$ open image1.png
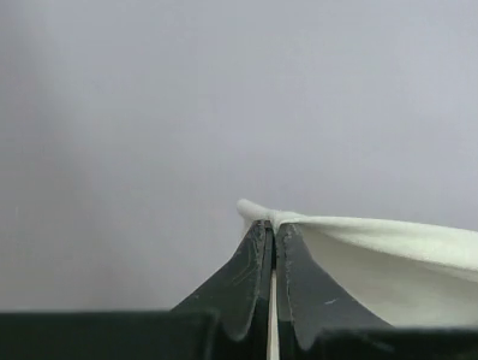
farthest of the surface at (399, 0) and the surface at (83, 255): The surface at (83, 255).
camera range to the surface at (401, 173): 42 cm.
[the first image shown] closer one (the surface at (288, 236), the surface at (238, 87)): The surface at (288, 236).
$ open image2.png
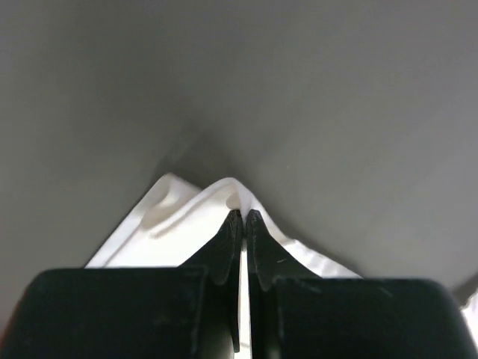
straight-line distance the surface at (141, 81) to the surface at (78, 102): 3 cm.
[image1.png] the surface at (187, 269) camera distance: 49 cm.
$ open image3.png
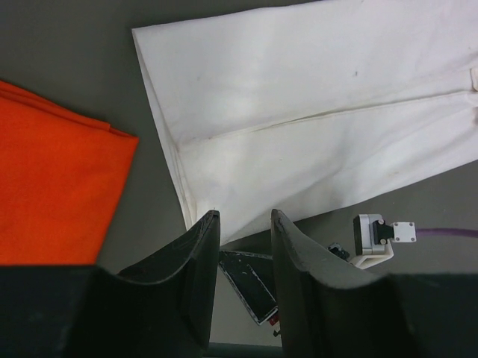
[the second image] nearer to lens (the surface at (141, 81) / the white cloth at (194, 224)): The surface at (141, 81).
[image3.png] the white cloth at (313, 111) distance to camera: 33 cm.
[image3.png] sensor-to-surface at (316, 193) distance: 36 cm.
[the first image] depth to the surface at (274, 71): 37 cm.
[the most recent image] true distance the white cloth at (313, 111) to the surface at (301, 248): 27 cm.
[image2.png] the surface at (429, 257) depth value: 32 cm.
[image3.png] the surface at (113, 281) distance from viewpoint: 4 cm.
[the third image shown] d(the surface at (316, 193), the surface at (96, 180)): 24 cm.
